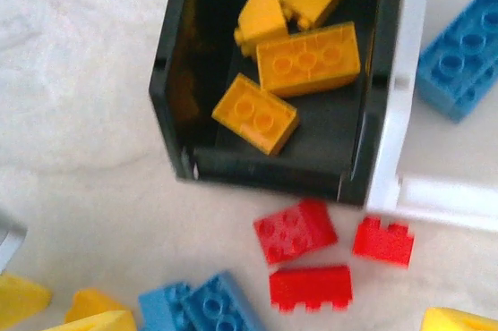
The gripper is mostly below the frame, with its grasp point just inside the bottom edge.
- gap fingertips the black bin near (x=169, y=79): 5.8 inches
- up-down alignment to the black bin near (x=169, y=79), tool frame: up: 1.8 inches
